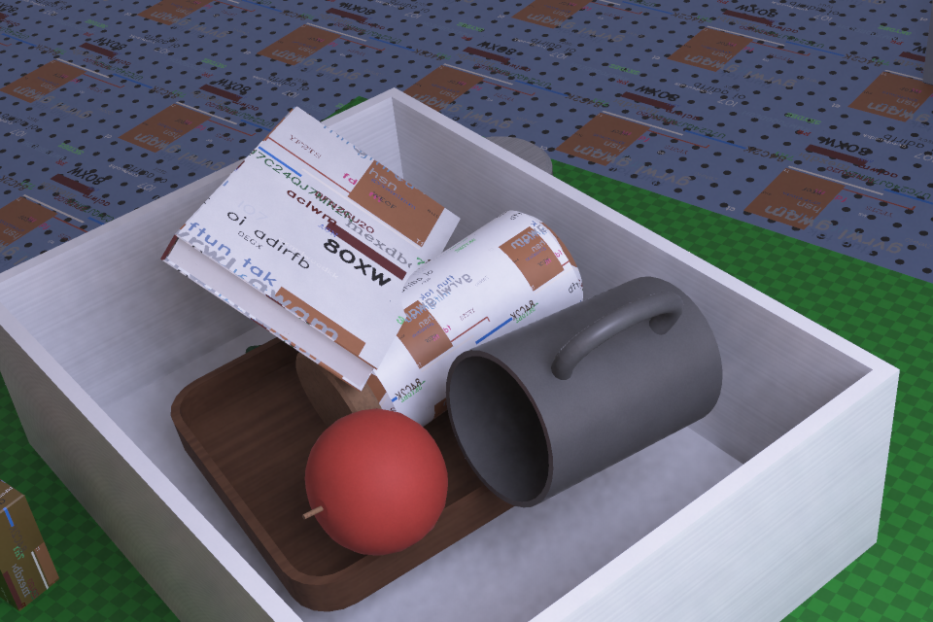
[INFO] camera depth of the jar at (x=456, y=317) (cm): 72
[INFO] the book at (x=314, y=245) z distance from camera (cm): 72
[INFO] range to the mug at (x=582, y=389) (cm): 63
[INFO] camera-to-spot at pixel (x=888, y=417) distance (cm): 66
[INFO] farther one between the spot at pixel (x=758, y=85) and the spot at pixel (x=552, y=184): spot at pixel (x=758, y=85)
